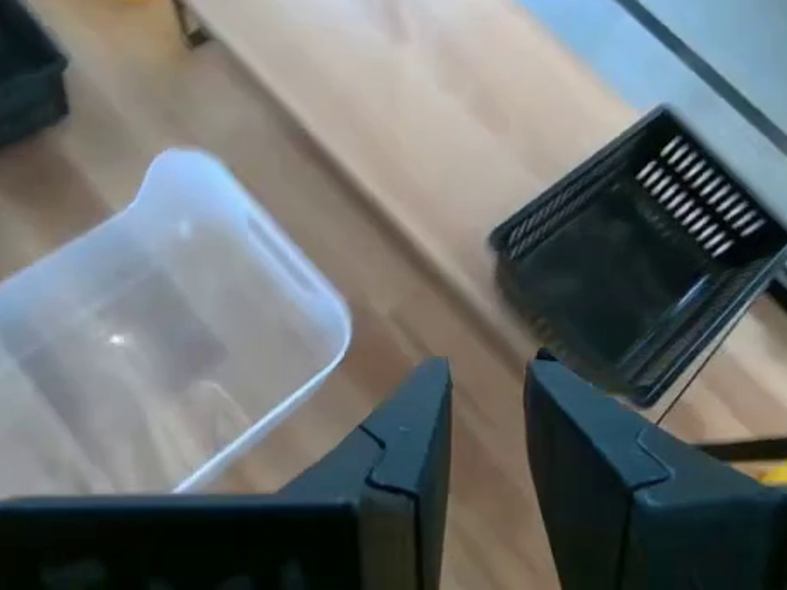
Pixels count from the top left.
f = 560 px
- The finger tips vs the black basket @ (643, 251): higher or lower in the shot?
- lower
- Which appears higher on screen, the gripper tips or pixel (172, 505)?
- the gripper tips
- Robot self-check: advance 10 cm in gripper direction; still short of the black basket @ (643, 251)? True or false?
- true
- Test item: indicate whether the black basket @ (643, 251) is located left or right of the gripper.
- right
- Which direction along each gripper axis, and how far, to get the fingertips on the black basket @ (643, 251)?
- 12.2 cm right; 5.2 cm down; 25.0 cm forward
